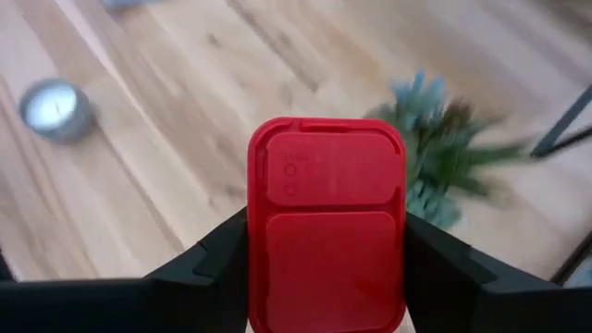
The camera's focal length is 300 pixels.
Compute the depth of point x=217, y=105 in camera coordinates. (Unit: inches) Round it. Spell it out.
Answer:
fourteen inches
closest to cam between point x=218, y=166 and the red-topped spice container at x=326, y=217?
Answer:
the red-topped spice container at x=326, y=217
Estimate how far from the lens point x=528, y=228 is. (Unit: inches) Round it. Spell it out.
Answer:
thirteen inches
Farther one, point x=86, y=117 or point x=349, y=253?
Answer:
point x=86, y=117
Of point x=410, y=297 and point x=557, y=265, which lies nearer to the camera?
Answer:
point x=410, y=297
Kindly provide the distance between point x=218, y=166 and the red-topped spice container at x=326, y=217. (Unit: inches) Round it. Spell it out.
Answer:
ten inches
